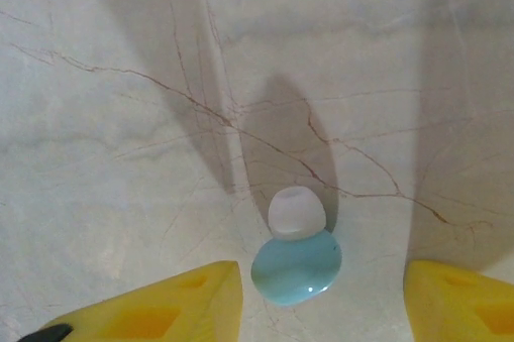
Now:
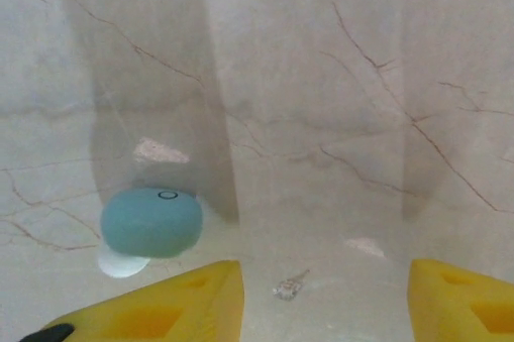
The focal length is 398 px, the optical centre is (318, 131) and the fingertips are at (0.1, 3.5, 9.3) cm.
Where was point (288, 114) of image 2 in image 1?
out of view
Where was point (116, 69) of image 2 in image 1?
out of view
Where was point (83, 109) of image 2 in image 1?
[413, 24]
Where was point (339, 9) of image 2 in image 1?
out of view
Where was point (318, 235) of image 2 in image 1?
out of view
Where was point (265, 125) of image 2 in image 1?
out of view
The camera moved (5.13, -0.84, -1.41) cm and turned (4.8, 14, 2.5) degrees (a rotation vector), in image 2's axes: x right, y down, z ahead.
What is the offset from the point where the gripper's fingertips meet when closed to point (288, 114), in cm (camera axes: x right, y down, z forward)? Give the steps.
Same point in image 1: out of view, so can't triangulate
Estimated depth: about 8.8 cm
Right of the camera = (x - centre x) * depth / focal length = (288 - 318) * 8.8 / 398 = -0.7 cm
Down from the camera = (y - centre y) * depth / focal length = (114 - 131) * 8.8 / 398 = -0.4 cm
Offset = (right, down, depth) - fingertips = (-0.7, -0.4, 8.8) - (0.1, 3.5, 9.3) = (-0.8, -3.9, -0.5) cm
Between the fingers? no
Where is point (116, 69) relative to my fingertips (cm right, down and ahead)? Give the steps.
Same point in image 1: out of view, so can't triangulate
Estimated depth: about 8.6 cm
Right of the camera = (x - centre x) * depth / focal length = (116 - 318) * 8.6 / 398 = -4.4 cm
Down from the camera = (y - centre y) * depth / focal length = (69 - 131) * 8.6 / 398 = -1.3 cm
Offset = (right, down, depth) - fingertips = (-4.4, -1.3, 8.6) - (0.1, 3.5, 9.3) = (-4.5, -4.8, -0.7) cm
Between the fingers? no
